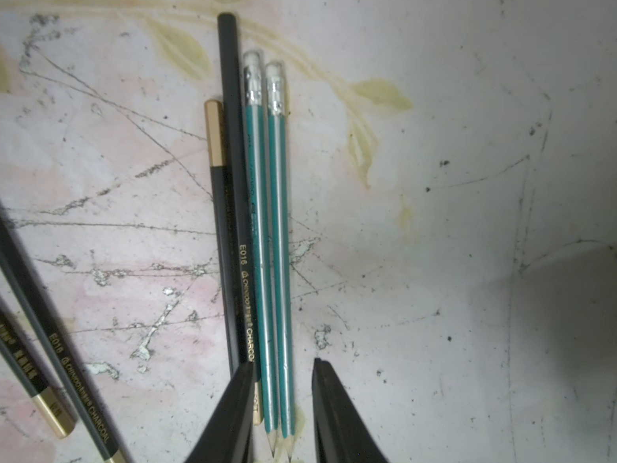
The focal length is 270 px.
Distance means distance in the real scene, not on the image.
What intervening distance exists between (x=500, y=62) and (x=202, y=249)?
0.161 meters

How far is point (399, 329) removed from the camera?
0.485ft

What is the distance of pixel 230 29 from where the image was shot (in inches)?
4.02

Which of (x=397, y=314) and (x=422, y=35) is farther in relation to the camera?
(x=397, y=314)

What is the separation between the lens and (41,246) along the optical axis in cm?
10.5

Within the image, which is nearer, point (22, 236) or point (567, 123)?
point (22, 236)

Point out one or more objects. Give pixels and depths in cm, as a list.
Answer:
- black charcoal pencil (232,159): 10.9 cm
- gold-capped pencil (216,191): 11.1 cm

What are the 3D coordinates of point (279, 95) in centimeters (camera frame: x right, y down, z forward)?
(-1.3, -5.3, 10.9)

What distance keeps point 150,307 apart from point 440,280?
5.80 inches

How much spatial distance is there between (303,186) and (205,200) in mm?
45

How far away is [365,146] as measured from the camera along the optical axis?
126mm

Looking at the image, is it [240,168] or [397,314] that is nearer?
[240,168]

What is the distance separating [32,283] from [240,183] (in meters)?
0.101

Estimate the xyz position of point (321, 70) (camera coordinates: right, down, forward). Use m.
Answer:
(0.005, -0.066, 0.116)

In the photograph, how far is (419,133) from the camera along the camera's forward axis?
0.427 feet

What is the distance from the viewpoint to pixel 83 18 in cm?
9.4

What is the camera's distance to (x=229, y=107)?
0.348 ft

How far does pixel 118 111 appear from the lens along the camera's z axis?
102 millimetres
